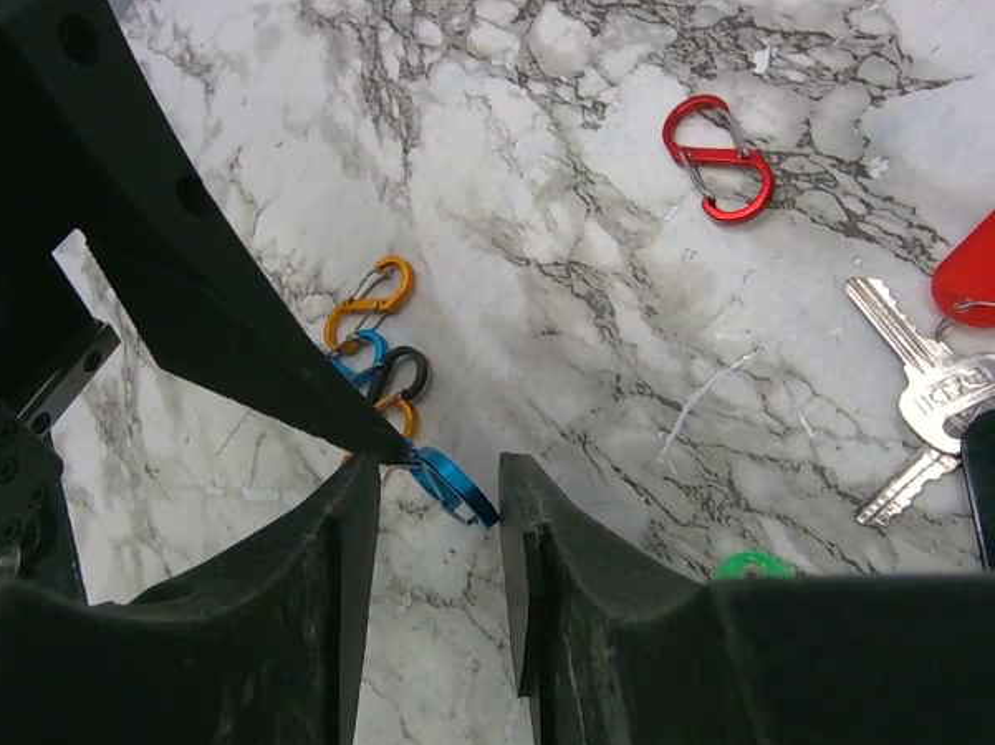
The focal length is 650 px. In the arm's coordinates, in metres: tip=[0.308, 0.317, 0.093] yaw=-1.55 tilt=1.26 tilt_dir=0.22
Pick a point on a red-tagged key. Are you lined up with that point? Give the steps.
Red-tagged key: at (964, 282)
Going straight down, the gripper lands at: (574, 503)
Offset right in the picture ≈ 0.113 m
Offset up in the picture ≈ 0.045 m
Picture right, in the arm's axes = (cos(yaw), sin(yaw)) = (cos(-1.55), sin(-1.55)) = (0.021, -1.000)
Picture up, in the arm's axes = (-sin(yaw), cos(yaw)) = (1.000, 0.021)
Move = offset right × picture right + offset up × picture up = 0.113 × (0.021, -1.000) + 0.045 × (1.000, 0.021) = (0.047, -0.112) m
New position = tip + move = (0.308, 0.317) + (0.047, -0.112) = (0.355, 0.205) m
Distance to move = √(0.047² + (-0.112)²) = 0.121 m
Lined up (within 0.02 m)? 0.121 ≥ 0.02, so no
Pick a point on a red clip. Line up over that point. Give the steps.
Red clip: at (687, 156)
Going straight down, the gripper lands at: (574, 503)
Offset right in the picture ≈ 0.052 m
Offset up in the picture ≈ 0.108 m
Picture right, in the arm's axes = (cos(yaw), sin(yaw)) = (cos(-1.55), sin(-1.55)) = (0.021, -1.000)
Picture up, in the arm's axes = (-sin(yaw), cos(yaw)) = (1.000, 0.021)
Move = offset right × picture right + offset up × picture up = 0.052 × (0.021, -1.000) + 0.108 × (1.000, 0.021) = (0.109, -0.050) m
New position = tip + move = (0.308, 0.317) + (0.109, -0.050) = (0.417, 0.267) m
Distance to move = √(0.109² + (-0.050)²) = 0.120 m
Lined up already (within 0.02 m)? 0.120 ≥ 0.02, so no
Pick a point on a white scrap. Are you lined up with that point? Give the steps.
White scrap: at (702, 389)
Going straight down, the gripper lands at: (574, 503)
Offset right in the picture ≈ 0.045 m
Offset up in the picture ≈ 0.031 m
Picture right, in the arm's axes = (cos(yaw), sin(yaw)) = (cos(-1.55), sin(-1.55)) = (0.021, -1.000)
Picture up, in the arm's axes = (-sin(yaw), cos(yaw)) = (1.000, 0.021)
Move = offset right × picture right + offset up × picture up = 0.045 × (0.021, -1.000) + 0.031 × (1.000, 0.021) = (0.032, -0.044) m
New position = tip + move = (0.308, 0.317) + (0.032, -0.044) = (0.340, 0.273) m
Distance to move = √(0.032² + (-0.044)²) = 0.054 m
Lined up (within 0.02 m)? 0.054 ≥ 0.02, so no
